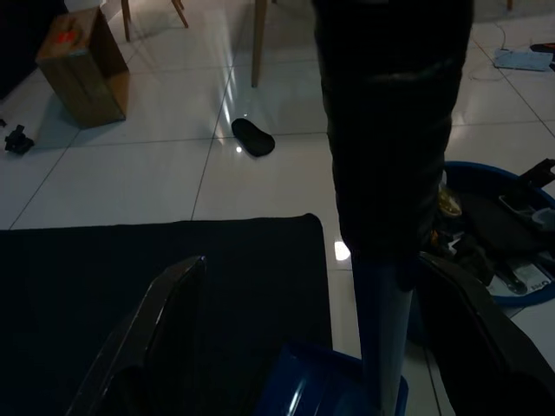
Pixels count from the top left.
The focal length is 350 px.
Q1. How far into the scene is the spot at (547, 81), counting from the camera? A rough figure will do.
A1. The spot at (547, 81) sits about 1200 mm away.

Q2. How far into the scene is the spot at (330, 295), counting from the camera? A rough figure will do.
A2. The spot at (330, 295) sits about 754 mm away.

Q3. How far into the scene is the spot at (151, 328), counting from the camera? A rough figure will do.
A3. The spot at (151, 328) sits about 72 mm away.

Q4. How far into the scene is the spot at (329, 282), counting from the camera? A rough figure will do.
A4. The spot at (329, 282) sits about 775 mm away.

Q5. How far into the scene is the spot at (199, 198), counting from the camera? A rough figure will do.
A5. The spot at (199, 198) sits about 970 mm away.

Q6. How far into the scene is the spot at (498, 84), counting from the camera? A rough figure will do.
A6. The spot at (498, 84) sits about 1212 mm away.

